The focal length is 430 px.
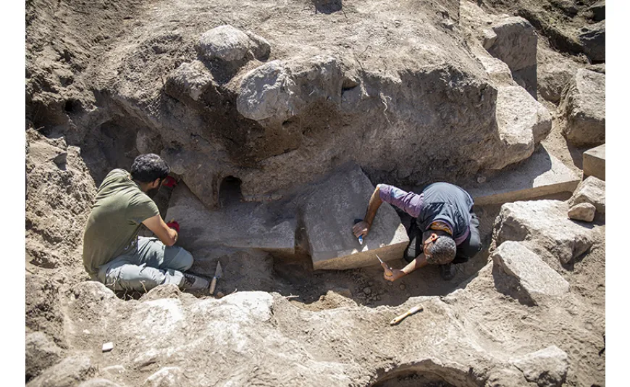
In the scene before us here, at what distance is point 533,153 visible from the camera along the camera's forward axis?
425 cm

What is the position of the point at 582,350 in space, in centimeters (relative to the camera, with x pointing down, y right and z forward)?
(91, 156, 253)

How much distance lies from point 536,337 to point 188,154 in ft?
9.17

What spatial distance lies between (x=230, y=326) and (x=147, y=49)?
2454mm

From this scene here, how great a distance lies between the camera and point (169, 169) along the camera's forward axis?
10.8 feet

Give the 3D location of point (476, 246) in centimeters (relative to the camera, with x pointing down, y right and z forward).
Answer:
(44, 132, 356)

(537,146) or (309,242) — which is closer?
(309,242)

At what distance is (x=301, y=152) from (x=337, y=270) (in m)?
1.02

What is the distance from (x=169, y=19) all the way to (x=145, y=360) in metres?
2.88

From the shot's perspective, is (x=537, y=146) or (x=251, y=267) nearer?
(x=251, y=267)

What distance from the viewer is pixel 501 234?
349cm

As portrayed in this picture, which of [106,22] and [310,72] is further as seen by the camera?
[106,22]

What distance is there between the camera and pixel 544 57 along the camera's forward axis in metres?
5.52

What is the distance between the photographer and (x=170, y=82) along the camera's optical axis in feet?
11.0

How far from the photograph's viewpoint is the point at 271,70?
126 inches

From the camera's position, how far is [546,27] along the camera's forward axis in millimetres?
5746

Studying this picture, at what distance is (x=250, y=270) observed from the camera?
3.44m

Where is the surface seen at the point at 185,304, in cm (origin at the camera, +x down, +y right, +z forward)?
(67, -78, 263)

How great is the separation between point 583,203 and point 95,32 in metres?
4.26

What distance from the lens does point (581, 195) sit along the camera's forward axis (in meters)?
3.38

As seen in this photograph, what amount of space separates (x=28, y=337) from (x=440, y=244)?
8.52ft
